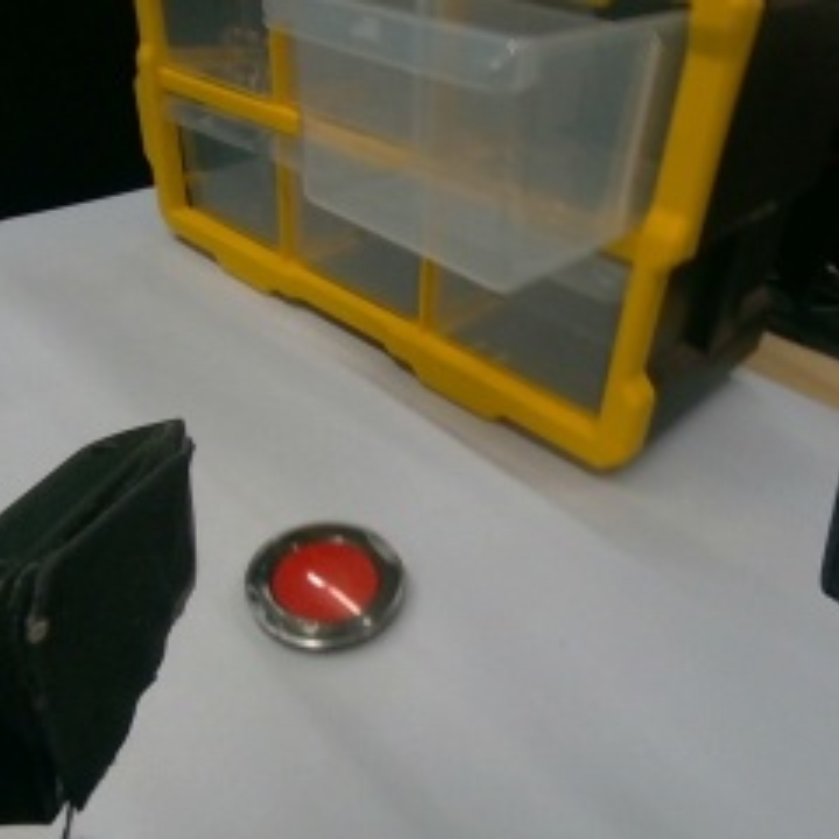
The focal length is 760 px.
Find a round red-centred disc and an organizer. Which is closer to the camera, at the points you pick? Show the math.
Round red-centred disc: at (323, 585), depth ≈ 29.0 cm
Organizer: at (435, 162), depth ≈ 25.8 cm
Comparison: 25.8 < 29.0
Closer to the camera: organizer
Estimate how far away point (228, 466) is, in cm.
35.5
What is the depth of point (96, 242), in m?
0.550
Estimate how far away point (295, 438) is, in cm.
37.6
